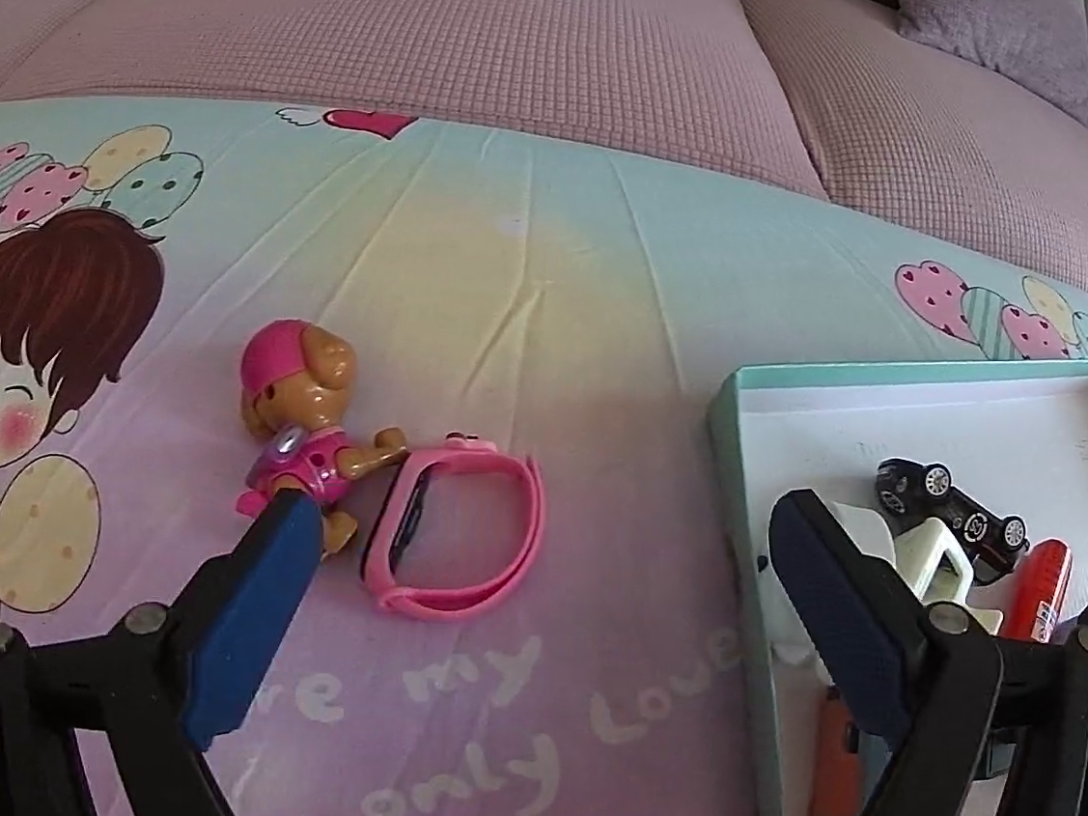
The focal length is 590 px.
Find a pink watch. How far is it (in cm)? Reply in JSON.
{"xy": [460, 455], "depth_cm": 18.4}
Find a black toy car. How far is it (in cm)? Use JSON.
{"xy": [911, 490], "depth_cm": 17.4}
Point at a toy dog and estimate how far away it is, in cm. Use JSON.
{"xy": [294, 372], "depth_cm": 17.2}
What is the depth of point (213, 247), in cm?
23.5
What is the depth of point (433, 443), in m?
0.199
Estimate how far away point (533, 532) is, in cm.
17.4
